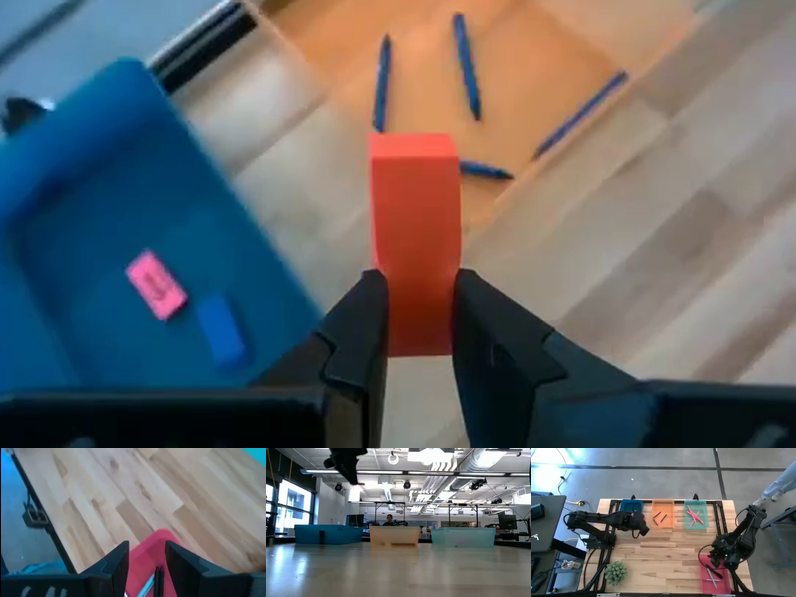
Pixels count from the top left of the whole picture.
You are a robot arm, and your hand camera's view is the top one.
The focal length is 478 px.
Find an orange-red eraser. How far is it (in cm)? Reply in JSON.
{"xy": [416, 224], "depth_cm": 9.5}
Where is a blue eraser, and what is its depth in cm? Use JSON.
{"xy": [218, 332], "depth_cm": 31.6}
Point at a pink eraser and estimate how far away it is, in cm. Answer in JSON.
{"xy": [159, 287], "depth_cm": 32.8}
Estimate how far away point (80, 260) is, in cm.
35.3
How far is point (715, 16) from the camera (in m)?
0.34
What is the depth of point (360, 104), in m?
0.36
